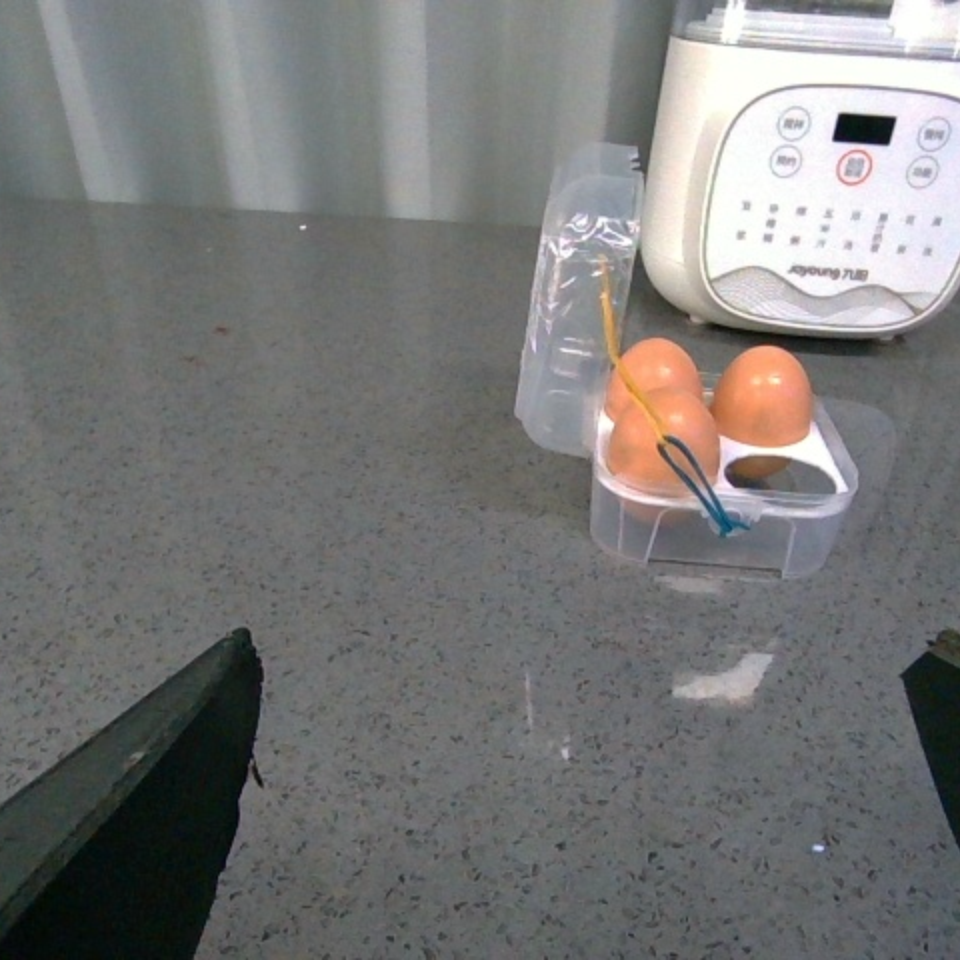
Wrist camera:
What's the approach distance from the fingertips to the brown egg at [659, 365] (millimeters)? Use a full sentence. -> The forward distance from the fingertips along the gripper's axis to the brown egg at [659, 365] is 234 mm.
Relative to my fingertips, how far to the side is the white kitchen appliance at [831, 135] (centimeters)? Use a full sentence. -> The lateral offset of the white kitchen appliance at [831, 135] from the gripper fingertips is 16.5 cm to the right.
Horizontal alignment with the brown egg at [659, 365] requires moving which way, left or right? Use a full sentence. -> From the hand's current position, the brown egg at [659, 365] is to the right.
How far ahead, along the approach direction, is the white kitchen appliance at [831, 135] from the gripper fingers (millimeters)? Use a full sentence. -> Depth-wise, along the approach, the white kitchen appliance at [831, 135] lies in front of the fingers by 392 mm.
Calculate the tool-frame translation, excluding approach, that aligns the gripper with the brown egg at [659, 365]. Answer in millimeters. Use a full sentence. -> To center the brown egg at [659, 365] on the tool axis, the gripper moves 52 mm to the right and 50 mm down.
